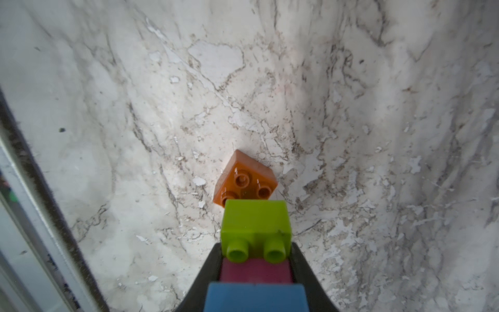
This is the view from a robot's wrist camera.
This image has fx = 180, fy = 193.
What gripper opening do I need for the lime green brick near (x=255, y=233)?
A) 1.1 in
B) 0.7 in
A
